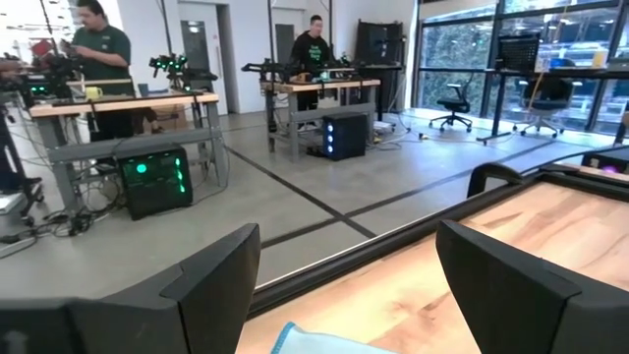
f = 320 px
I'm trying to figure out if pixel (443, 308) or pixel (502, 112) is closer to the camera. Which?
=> pixel (443, 308)
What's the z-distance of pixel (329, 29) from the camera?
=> 488 cm
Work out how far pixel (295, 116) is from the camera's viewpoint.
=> 348 cm
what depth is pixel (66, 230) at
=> 224 cm
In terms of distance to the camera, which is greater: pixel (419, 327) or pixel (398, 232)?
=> pixel (398, 232)
